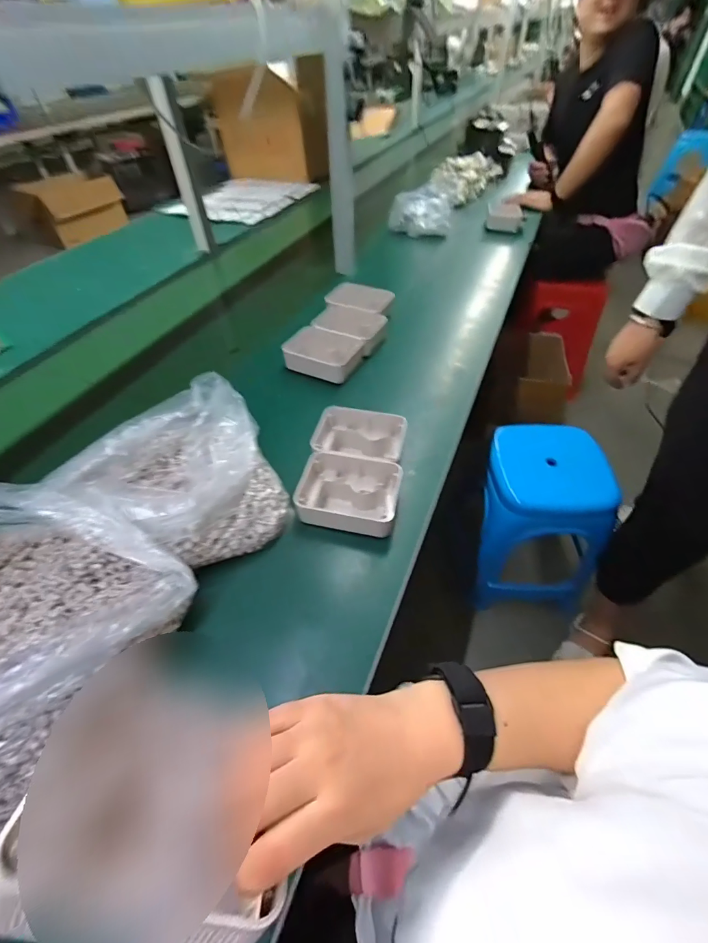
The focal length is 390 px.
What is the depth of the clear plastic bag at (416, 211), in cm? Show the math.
Opposite edges: (390, 211), (452, 211)
Physical size: about 18.6 cm
Apparent size = 452 - 390 = 62 px
Depth = focal length * physical size / apparent size = 390 * 18.6 / 62 = 117.0 cm
